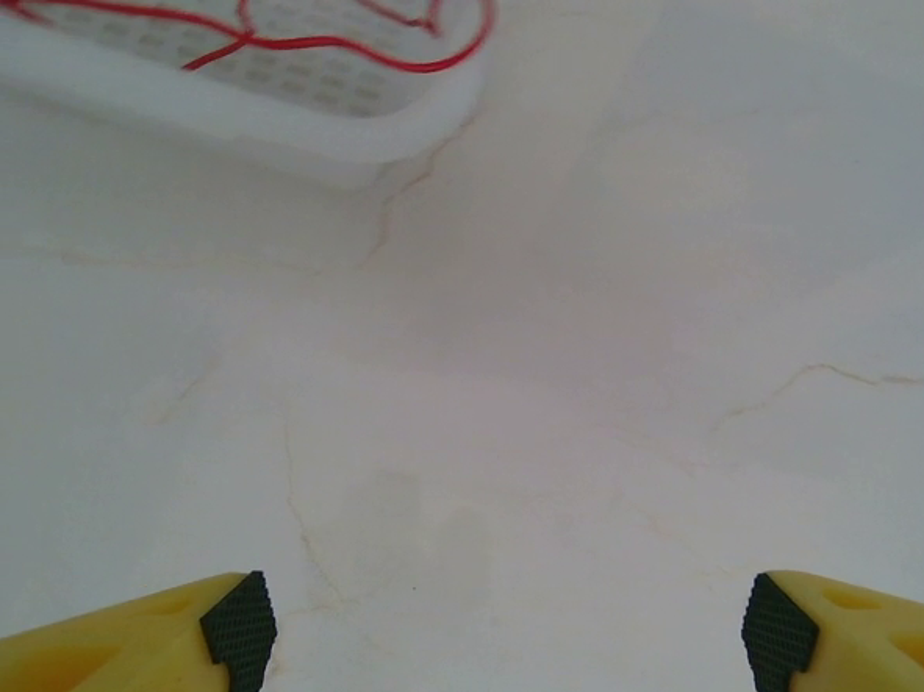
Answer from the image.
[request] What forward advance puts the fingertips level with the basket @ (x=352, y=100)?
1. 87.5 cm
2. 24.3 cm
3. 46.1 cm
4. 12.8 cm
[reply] 2.
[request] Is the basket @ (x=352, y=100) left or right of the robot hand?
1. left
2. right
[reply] 1.
